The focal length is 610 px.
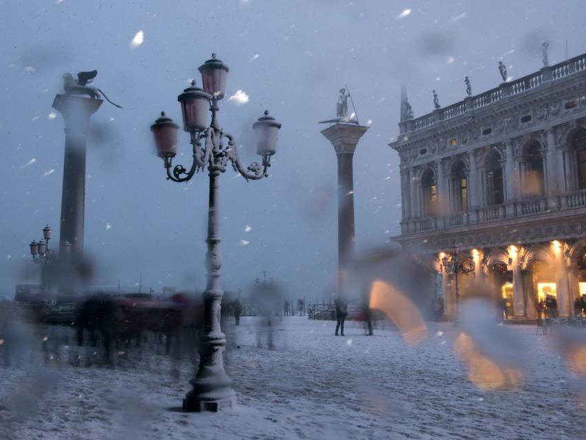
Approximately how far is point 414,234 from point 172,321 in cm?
2158

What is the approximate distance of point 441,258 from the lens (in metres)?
34.7

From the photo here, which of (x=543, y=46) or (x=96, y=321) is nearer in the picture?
(x=96, y=321)

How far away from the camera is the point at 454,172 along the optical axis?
3539cm

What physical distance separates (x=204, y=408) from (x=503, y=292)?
89.2ft

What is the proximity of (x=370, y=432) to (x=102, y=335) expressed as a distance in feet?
42.4

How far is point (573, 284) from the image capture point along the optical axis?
27.8 m

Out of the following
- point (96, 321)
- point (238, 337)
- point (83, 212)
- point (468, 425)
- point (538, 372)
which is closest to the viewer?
point (468, 425)

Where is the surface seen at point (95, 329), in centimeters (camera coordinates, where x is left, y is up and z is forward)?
(561, -311, 1737)

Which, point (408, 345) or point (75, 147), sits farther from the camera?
point (75, 147)

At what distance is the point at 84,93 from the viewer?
30217 millimetres

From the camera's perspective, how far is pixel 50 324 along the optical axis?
28450 mm

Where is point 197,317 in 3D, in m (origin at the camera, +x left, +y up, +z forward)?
(2.98, -3.05, 19.10)

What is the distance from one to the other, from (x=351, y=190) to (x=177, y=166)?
2674 centimetres

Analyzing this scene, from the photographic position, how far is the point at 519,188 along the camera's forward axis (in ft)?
101

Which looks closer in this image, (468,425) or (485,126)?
(468,425)

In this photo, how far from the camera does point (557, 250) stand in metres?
28.3

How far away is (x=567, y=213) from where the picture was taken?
27490 mm

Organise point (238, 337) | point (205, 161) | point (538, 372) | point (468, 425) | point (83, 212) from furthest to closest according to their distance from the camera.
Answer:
point (83, 212) → point (238, 337) → point (538, 372) → point (205, 161) → point (468, 425)

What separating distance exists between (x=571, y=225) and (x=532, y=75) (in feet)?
26.6

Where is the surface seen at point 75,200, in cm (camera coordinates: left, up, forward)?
(974, 88, 2745)

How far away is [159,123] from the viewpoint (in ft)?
27.2

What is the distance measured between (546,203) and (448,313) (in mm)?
8575
